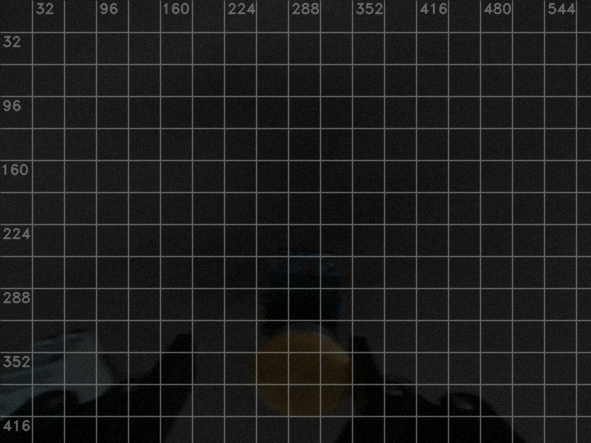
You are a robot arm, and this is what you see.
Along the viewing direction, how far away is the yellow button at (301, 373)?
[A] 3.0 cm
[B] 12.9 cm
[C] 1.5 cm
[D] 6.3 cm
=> [B] 12.9 cm
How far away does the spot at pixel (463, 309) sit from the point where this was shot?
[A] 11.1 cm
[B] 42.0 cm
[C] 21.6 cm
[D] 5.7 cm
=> [C] 21.6 cm
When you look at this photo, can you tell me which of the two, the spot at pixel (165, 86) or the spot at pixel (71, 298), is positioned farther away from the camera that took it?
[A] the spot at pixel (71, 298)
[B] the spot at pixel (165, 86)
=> [A] the spot at pixel (71, 298)
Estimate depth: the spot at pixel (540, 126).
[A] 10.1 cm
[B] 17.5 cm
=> [B] 17.5 cm
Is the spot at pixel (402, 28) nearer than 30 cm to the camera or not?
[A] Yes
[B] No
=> [A] Yes
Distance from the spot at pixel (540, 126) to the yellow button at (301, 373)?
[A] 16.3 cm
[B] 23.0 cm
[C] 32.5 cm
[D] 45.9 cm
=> [A] 16.3 cm
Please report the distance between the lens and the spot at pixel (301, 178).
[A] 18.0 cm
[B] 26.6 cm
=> [A] 18.0 cm
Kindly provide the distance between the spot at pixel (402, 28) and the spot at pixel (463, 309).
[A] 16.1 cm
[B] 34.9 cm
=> [A] 16.1 cm
